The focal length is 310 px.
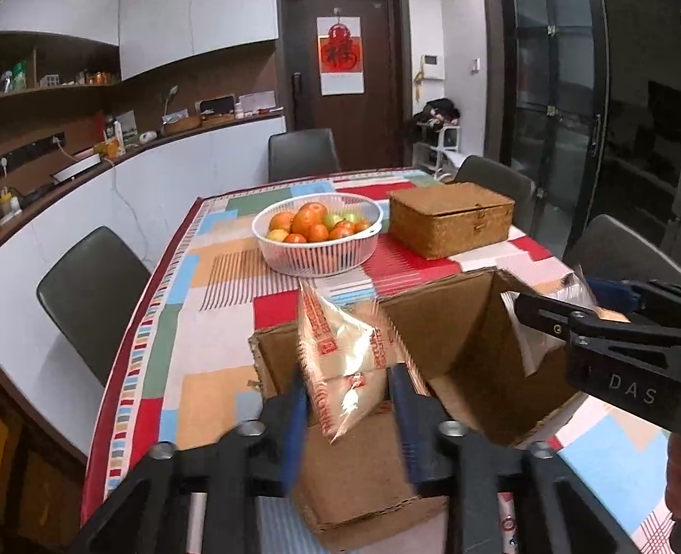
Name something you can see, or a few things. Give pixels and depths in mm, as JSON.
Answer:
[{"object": "glossy gold foil biscuit packet", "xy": [343, 362], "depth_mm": 109}]

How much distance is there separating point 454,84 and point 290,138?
135.9 cm

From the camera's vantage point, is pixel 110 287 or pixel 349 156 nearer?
pixel 110 287

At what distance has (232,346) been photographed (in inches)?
16.25

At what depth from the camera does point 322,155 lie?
5.267 ft

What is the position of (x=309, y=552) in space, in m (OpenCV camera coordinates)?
(-0.031, 0.241, 0.186)

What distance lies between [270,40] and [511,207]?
173.1cm

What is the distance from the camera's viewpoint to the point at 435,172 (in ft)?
6.797

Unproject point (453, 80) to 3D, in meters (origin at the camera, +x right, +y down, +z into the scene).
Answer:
(0.838, -1.514, 1.853)

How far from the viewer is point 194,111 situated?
5.677 ft

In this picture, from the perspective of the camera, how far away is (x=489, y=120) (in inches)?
63.14

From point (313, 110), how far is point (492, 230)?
78.86 inches

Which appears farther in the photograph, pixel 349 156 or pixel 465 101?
pixel 349 156

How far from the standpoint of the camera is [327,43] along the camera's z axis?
1831 millimetres

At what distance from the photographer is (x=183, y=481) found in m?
0.059

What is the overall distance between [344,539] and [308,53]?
254.0 centimetres

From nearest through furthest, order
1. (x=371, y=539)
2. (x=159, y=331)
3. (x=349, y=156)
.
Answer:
1. (x=371, y=539)
2. (x=159, y=331)
3. (x=349, y=156)

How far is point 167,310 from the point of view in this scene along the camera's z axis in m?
0.484
